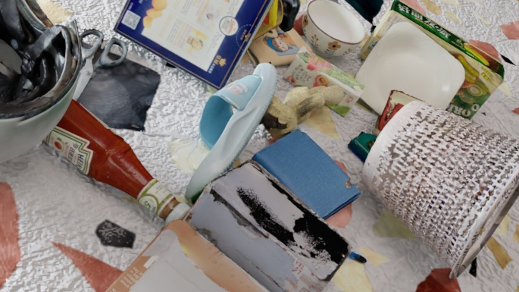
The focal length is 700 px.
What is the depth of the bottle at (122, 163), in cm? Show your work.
Endpoints: (59, 120), (180, 219)
Physical span: about 18.5 cm
Apparent span = sqrt((180 - 59)^2 + (219 - 120)^2) = 156 px
Distance from the camera = focal length * physical span / apparent span = 700 * 18.5 / 156 = 83.0 cm
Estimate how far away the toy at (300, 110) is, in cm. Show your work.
Endpoints: (268, 131), (340, 87)
Physical span: about 12.8 cm
Apparent span = sqrt((340 - 268)^2 + (131 - 87)^2) = 84 px
Distance from the camera = focal length * physical span / apparent span = 700 * 12.8 / 84 = 106.7 cm
